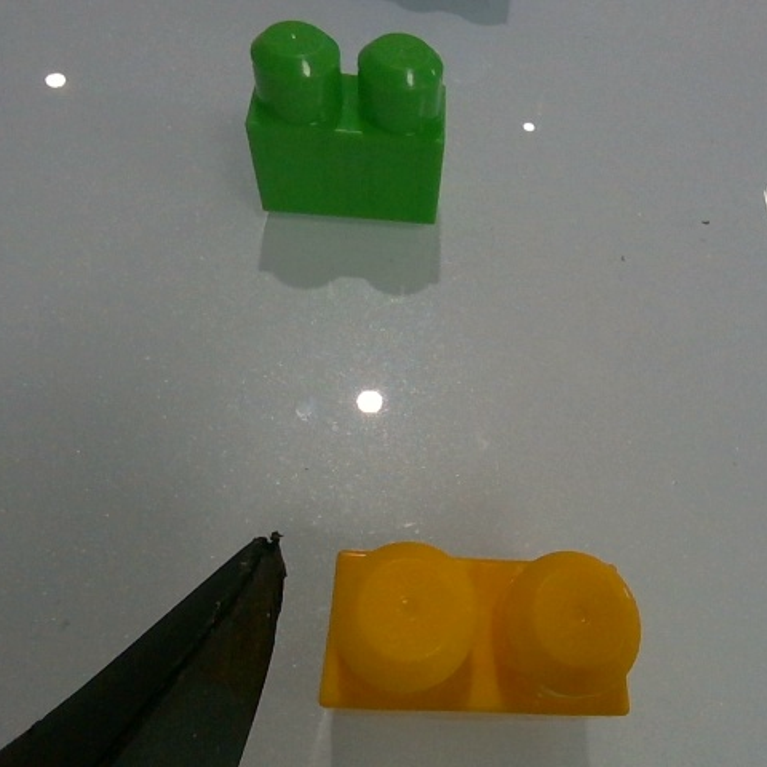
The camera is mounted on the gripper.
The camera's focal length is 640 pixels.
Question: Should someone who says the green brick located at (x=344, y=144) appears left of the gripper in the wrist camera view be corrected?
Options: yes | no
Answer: no

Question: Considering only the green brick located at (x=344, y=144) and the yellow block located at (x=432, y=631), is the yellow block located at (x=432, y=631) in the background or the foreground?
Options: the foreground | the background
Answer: the foreground

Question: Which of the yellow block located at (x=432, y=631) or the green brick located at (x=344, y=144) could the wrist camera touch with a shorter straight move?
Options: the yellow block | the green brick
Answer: the yellow block

